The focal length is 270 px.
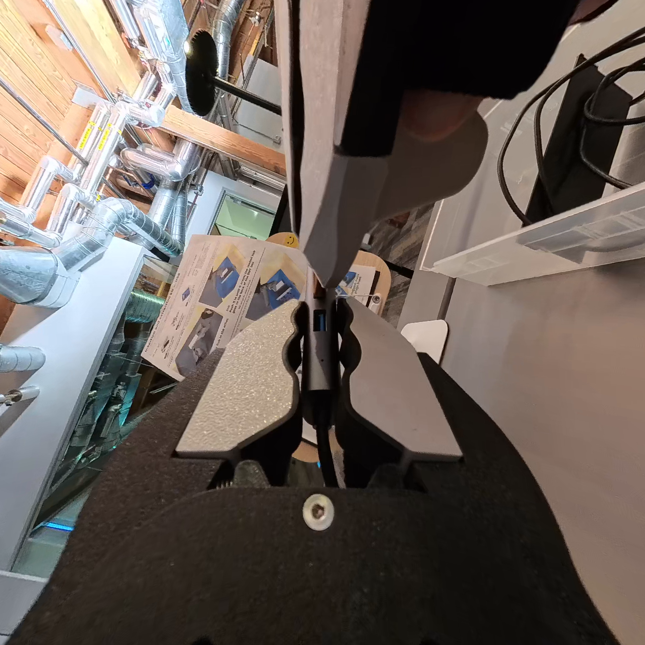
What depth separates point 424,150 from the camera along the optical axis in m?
0.08

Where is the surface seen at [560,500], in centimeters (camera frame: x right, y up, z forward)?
(19.7, -14.7, 22.4)

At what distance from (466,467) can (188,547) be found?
5.7 centimetres

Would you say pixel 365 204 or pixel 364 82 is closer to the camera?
pixel 364 82

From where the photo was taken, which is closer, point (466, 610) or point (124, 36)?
point (466, 610)

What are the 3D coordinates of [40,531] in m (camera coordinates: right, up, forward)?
(-3.165, -2.353, 3.040)

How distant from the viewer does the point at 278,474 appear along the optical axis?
5.26 inches

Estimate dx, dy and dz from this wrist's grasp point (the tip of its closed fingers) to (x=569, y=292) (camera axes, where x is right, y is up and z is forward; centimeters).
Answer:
(25.3, 2.3, 13.3)

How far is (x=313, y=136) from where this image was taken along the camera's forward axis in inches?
2.89

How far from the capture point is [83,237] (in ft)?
7.42

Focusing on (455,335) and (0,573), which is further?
(0,573)

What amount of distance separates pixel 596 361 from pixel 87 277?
326.1 cm

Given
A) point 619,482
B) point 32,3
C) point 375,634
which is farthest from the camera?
point 32,3

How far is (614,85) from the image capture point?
26.8 centimetres

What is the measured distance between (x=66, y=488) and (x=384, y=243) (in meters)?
5.26

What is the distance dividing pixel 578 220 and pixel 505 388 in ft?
0.61

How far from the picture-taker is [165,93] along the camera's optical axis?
95.74 inches

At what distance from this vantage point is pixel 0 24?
73.59 inches

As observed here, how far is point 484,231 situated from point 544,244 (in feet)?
0.63

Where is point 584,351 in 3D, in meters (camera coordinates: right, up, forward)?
(0.237, -0.026, 0.245)

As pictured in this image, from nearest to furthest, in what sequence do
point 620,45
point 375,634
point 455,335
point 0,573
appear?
point 375,634 → point 620,45 → point 455,335 → point 0,573

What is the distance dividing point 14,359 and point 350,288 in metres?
2.94

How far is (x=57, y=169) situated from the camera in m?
2.15

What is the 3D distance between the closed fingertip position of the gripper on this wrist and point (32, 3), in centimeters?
343.8

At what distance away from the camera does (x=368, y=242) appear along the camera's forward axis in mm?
4466

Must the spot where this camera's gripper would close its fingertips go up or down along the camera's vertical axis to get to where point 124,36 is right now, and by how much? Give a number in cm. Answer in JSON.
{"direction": "up", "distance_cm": 230.3}

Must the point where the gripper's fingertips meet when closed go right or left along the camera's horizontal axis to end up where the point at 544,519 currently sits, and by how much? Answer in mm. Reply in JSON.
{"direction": "right", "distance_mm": 44}
